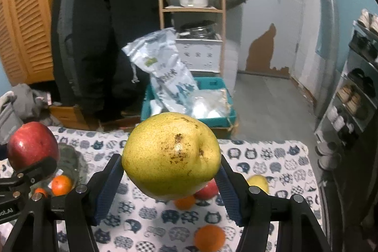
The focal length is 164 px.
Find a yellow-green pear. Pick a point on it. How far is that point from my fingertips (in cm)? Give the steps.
Where the fingertips would meet: at (168, 160), depth ≈ 12.9 cm
Yellow-green pear: at (172, 155), depth ≈ 8.1 cm
Forward = object depth − fingertip depth = 8.1 − 12.9 = -4.8 cm
Right of the fingertips ≈ 0.1 cm
Down from the fingertips ≈ -1.7 cm
Distance = √(forward² + right² + down²) = √((-4.8)² + 0.1² + (-1.7)²) = 5.1 cm
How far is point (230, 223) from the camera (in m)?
0.291
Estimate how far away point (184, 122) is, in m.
0.096
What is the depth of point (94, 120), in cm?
101.7
